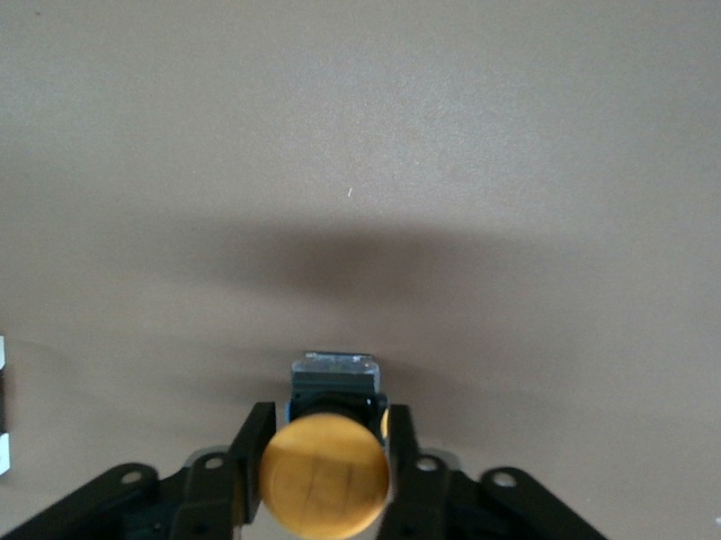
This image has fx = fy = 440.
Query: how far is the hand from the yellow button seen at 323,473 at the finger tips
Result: Approximately 3.7 cm.
